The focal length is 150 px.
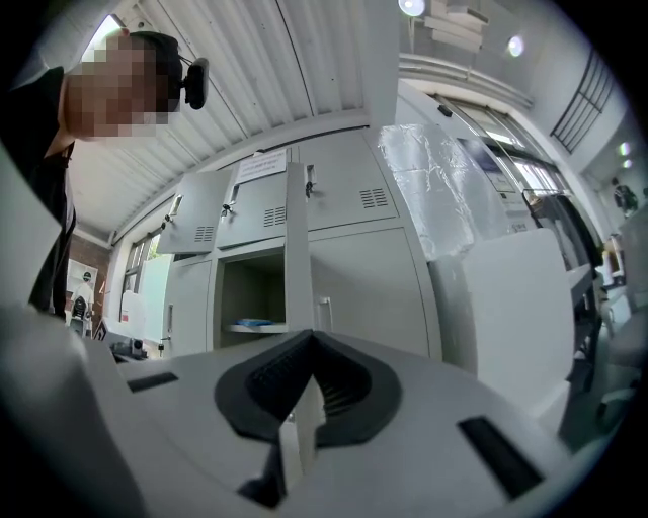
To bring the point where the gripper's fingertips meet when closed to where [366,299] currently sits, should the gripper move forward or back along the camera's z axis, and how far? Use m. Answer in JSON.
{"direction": "forward", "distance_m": 0.220}

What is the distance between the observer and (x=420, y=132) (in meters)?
0.53

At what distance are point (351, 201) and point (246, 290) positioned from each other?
1.594ft

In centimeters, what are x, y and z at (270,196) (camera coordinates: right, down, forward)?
(-16.5, -20.2, 48.0)

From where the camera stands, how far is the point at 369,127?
3.950 ft

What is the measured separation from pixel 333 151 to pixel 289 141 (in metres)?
1.15

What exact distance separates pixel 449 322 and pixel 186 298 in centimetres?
77.6

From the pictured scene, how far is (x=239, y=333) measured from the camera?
1.508ft

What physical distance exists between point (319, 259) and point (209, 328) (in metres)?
0.39

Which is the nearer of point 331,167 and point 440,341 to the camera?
point 440,341

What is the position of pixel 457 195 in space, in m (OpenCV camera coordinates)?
(0.453, -0.204, 0.387)

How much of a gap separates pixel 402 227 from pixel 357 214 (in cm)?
12.1

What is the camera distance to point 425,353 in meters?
0.26

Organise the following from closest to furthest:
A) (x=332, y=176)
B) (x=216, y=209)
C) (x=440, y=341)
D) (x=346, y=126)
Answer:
1. (x=440, y=341)
2. (x=332, y=176)
3. (x=216, y=209)
4. (x=346, y=126)

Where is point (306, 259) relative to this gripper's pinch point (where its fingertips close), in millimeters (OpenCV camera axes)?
(-4, -51, 18)

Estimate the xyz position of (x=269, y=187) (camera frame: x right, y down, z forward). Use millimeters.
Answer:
(-176, -243, 495)

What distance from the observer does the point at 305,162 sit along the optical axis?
1.661 feet

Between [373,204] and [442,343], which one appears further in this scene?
[373,204]

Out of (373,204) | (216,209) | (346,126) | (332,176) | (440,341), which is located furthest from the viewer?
(346,126)

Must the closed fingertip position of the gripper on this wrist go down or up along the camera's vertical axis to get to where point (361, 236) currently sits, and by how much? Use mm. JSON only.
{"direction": "up", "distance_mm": 106}

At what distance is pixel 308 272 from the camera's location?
12.2cm

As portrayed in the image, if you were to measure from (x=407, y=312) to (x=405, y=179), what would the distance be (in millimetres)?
412

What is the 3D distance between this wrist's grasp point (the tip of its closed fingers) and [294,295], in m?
0.03

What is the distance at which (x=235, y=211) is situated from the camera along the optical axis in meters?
0.48

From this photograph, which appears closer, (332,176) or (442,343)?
(442,343)

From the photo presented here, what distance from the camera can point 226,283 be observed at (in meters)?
0.46

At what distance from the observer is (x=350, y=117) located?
1133 mm
